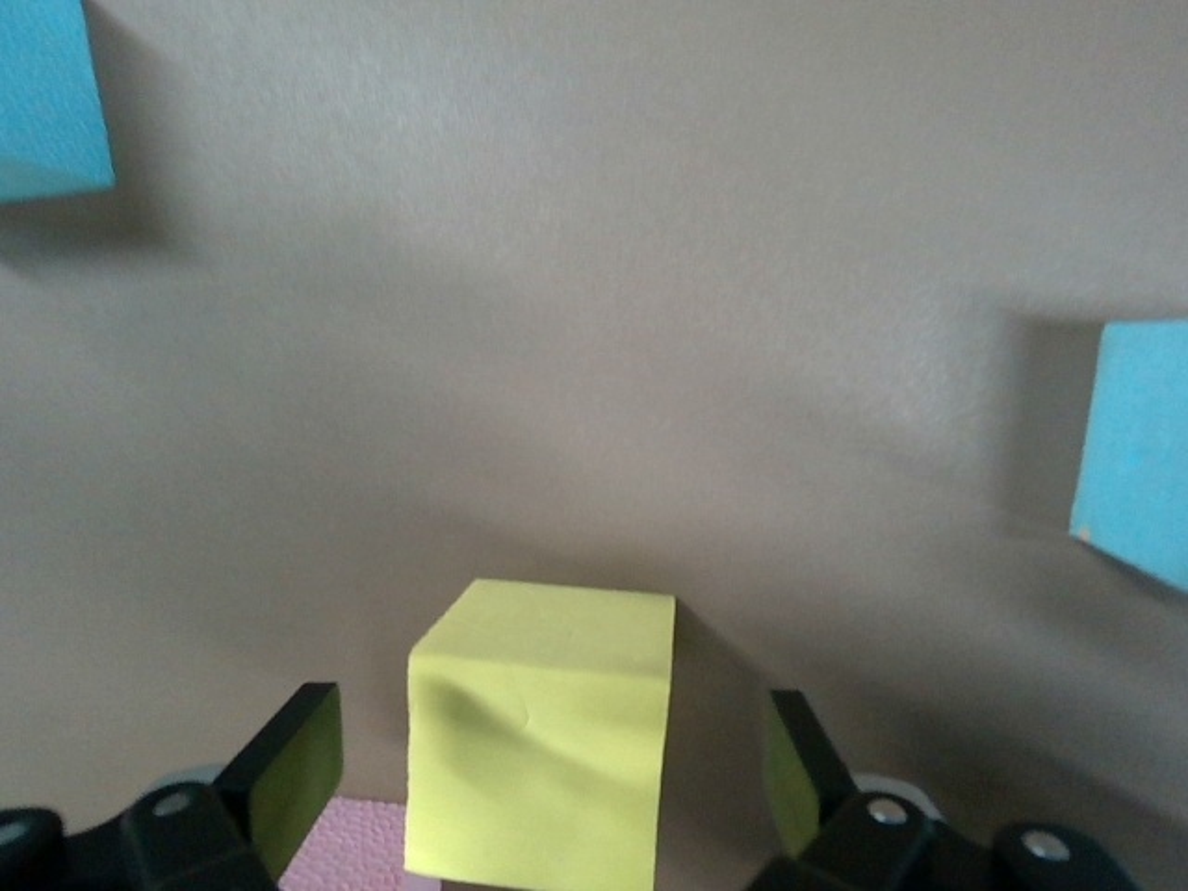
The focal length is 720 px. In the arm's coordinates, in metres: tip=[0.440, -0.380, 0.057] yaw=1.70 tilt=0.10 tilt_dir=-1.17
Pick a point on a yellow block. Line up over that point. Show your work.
Yellow block: pixel (537, 734)
Where the gripper would land: (558, 714)
Offset right in the picture ≈ -0.006 m
Offset up in the picture ≈ -0.005 m
Picture right, in the arm's axes = (cos(yaw), sin(yaw)) = (cos(1.70), sin(1.70)) = (-0.129, 0.992)
Picture up, in the arm's axes = (-sin(yaw), cos(yaw)) = (-0.992, -0.129)
Move = offset right · picture right + offset up · picture up = -0.006 · (-0.129, 0.992) + (-0.005) · (-0.992, -0.129) = (0.006, -0.005) m
Goal = tip + move = (0.440, -0.380) + (0.006, -0.005) = (0.446, -0.385) m
Length of the move = √(0.006² + (-0.005)²) = 0.008 m
Lined up before the move (within 0.02 m)? 0.008 < 0.02, so yes
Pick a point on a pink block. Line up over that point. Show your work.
Pink block: pixel (353, 845)
Where the gripper would land: (558, 714)
Offset right in the picture ≈ -0.073 m
Offset up in the picture ≈ -0.066 m
Picture right, in the arm's axes = (cos(yaw), sin(yaw)) = (cos(1.70), sin(1.70)) = (-0.129, 0.992)
Picture up, in the arm's axes = (-sin(yaw), cos(yaw)) = (-0.992, -0.129)
Move = offset right · picture right + offset up · picture up = -0.073 · (-0.129, 0.992) + (-0.066) · (-0.992, -0.129) = (0.075, -0.064) m
Goal = tip + move = (0.440, -0.380) + (0.075, -0.064) = (0.515, -0.444) m
Length of the move = √(0.075² + (-0.064)²) = 0.099 m
Lined up before the move (within 0.02 m)? 0.099 ≥ 0.02, so no
